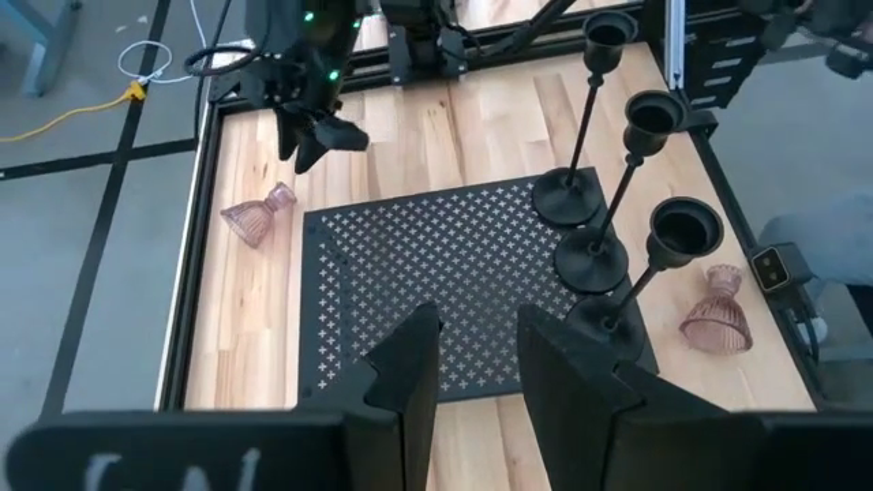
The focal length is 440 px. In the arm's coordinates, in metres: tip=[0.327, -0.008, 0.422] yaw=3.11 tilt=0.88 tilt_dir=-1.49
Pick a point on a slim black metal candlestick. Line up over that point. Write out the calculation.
Slim black metal candlestick: pixel (686, 233)
Where the gripper would land: (504, 463)
Offset right in the picture ≈ 0.101 m
Offset up in the picture ≈ 0.078 m
Picture right, in the arm's axes = (cos(yaw), sin(yaw)) = (cos(3.11), sin(3.11)) = (-1.000, 0.032)
Picture up, in the arm's axes = (-sin(yaw), cos(yaw)) = (-0.032, -1.000)
Move = offset right × picture right + offset up × picture up = 0.101 × (-1.000, 0.032) + 0.078 × (-0.032, -1.000) = (-0.103, -0.075) m
New position = tip + move = (0.327, -0.008) + (-0.103, -0.075) = (0.224, -0.083) m
Length of the move = √((-0.103)² + (-0.075)²) = 0.127 m
Lined up before moving (within 0.02 m)? 0.127 ≥ 0.02, so no
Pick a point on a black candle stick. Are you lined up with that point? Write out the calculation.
Black candle stick: pixel (565, 195)
Where the gripper would land: (504, 463)
Offset right in the picture ≈ 0.081 m
Offset up in the picture ≈ 0.235 m
Picture right, in the arm's axes = (cos(yaw), sin(yaw)) = (cos(3.11), sin(3.11)) = (-1.000, 0.032)
Picture up, in the arm's axes = (-sin(yaw), cos(yaw)) = (-0.032, -1.000)
Move = offset right × picture right + offset up × picture up = 0.081 × (-1.000, 0.032) + 0.235 × (-0.032, -1.000) = (-0.089, -0.232) m
New position = tip + move = (0.327, -0.008) + (-0.089, -0.232) = (0.238, -0.240) m
Length of the move = √((-0.089)² + (-0.232)²) = 0.248 m
Lined up (within 0.02 m)? 0.248 ≥ 0.02, so no
